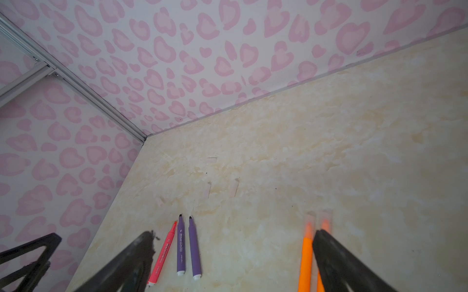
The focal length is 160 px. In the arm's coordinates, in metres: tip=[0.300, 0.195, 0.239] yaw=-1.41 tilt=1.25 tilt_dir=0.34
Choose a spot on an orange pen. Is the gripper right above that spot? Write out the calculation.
Orange pen: pixel (306, 260)
Where the gripper would land: (302, 278)
Error right in the picture: about 0.011 m
Error up in the picture: about 0.019 m
Picture right, in the arm's axes = (cos(yaw), sin(yaw)) = (cos(-1.41), sin(-1.41)) = (0.160, -0.987)
Picture up, in the arm's axes = (-sin(yaw), cos(yaw)) = (0.987, 0.160)
Move = error right * picture right + error up * picture up = 0.011 * (0.160, -0.987) + 0.019 * (0.987, 0.160) = (0.021, -0.008) m
Goal = tip + move = (0.300, 0.195) + (0.021, -0.008) = (0.321, 0.187) m
Distance to move = sqrt(0.021^2 + (-0.008)^2) = 0.022 m
Lined up (within 0.02 m)? 0.022 >= 0.02, so no
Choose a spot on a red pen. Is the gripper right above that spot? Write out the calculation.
Red pen: pixel (156, 271)
Where the gripper would land: (302, 278)
Error right in the picture: about -0.300 m
Error up in the picture: about 0.027 m
Picture right, in the arm's axes = (cos(yaw), sin(yaw)) = (cos(-1.41), sin(-1.41)) = (0.160, -0.987)
Picture up, in the arm's axes = (-sin(yaw), cos(yaw)) = (0.987, 0.160)
Move = error right * picture right + error up * picture up = -0.300 * (0.160, -0.987) + 0.027 * (0.987, 0.160) = (-0.021, 0.300) m
Goal = tip + move = (0.300, 0.195) + (-0.021, 0.300) = (0.279, 0.495) m
Distance to move = sqrt((-0.021)^2 + 0.300^2) = 0.301 m
Lined up (within 0.02 m)? 0.301 >= 0.02, so no
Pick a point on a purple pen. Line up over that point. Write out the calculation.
Purple pen: pixel (181, 233)
Where the gripper would land: (302, 278)
Error right in the picture: about -0.248 m
Error up in the picture: about 0.091 m
Picture right, in the arm's axes = (cos(yaw), sin(yaw)) = (cos(-1.41), sin(-1.41)) = (0.160, -0.987)
Picture up, in the arm's axes = (-sin(yaw), cos(yaw)) = (0.987, 0.160)
Move = error right * picture right + error up * picture up = -0.248 * (0.160, -0.987) + 0.091 * (0.987, 0.160) = (0.050, 0.259) m
Goal = tip + move = (0.300, 0.195) + (0.050, 0.259) = (0.350, 0.454) m
Distance to move = sqrt(0.050^2 + 0.259^2) = 0.264 m
Already lined up (within 0.02 m)? 0.264 >= 0.02, so no
